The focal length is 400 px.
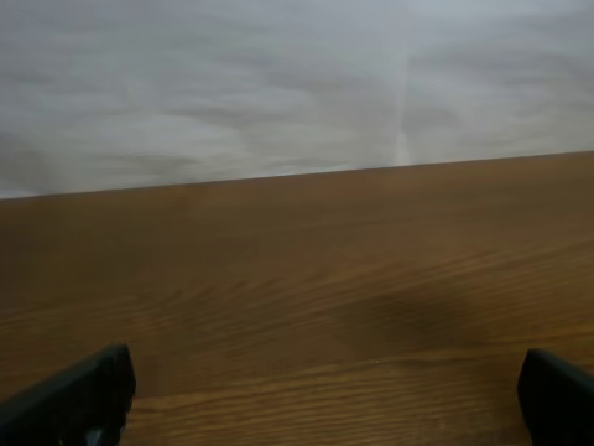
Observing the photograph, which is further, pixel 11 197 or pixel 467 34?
pixel 11 197

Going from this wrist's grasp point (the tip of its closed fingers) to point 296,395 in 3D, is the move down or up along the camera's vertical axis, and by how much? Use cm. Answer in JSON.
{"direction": "down", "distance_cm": 9.0}

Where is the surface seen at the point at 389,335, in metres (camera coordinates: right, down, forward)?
(0.079, 0.096, 0.338)

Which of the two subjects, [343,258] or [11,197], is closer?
[343,258]

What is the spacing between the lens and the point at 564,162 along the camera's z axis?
650mm

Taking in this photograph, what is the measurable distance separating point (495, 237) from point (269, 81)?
0.370 metres

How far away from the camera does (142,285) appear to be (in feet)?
1.364

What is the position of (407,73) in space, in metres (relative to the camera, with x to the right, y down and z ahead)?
(0.167, -0.224, 0.590)

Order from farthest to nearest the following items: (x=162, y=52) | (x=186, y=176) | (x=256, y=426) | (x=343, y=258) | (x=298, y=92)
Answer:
(x=186, y=176) > (x=298, y=92) > (x=162, y=52) > (x=343, y=258) > (x=256, y=426)

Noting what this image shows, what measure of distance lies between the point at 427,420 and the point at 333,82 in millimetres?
468

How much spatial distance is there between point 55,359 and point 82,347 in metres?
0.020

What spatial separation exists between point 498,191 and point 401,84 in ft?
0.702

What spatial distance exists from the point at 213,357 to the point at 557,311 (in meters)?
0.309

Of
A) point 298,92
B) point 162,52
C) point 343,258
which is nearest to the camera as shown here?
point 343,258

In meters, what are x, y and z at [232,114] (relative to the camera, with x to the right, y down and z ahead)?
(-0.094, -0.158, 0.594)

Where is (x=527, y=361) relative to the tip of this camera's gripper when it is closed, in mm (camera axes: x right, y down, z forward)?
(47, -4, -8)

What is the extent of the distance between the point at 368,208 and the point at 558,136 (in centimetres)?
41.0

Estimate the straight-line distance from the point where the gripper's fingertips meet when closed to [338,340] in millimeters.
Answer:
249

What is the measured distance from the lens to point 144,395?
300 millimetres

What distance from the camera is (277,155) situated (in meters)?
0.632

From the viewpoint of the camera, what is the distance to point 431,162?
66.7cm

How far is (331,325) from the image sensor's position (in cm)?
35.3

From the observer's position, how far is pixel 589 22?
580 mm

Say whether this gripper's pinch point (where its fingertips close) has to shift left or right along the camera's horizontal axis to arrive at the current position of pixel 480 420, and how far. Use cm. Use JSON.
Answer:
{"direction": "right", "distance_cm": 11.9}

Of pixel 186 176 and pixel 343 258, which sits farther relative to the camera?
pixel 186 176

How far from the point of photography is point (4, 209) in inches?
22.56

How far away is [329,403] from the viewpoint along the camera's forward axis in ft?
0.932
